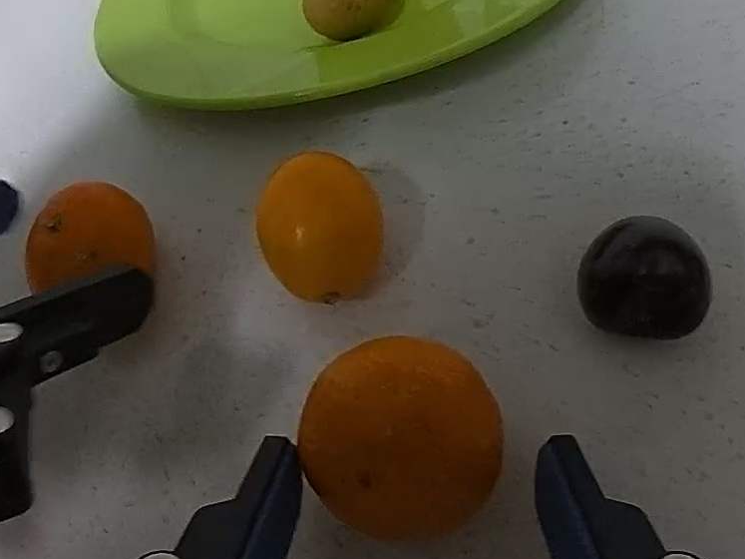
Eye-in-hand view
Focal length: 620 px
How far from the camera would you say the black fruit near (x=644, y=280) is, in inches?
The black fruit near (x=644, y=280) sits about 4.7 inches away.

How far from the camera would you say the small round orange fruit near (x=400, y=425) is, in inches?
The small round orange fruit near (x=400, y=425) sits about 4.0 inches away.

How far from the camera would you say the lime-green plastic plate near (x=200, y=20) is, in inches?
The lime-green plastic plate near (x=200, y=20) sits about 8.8 inches away.

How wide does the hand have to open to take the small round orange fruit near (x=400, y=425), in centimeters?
Maybe 3.7 centimeters.

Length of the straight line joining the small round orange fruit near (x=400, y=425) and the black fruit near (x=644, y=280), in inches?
Around 2.3 inches, point to point.

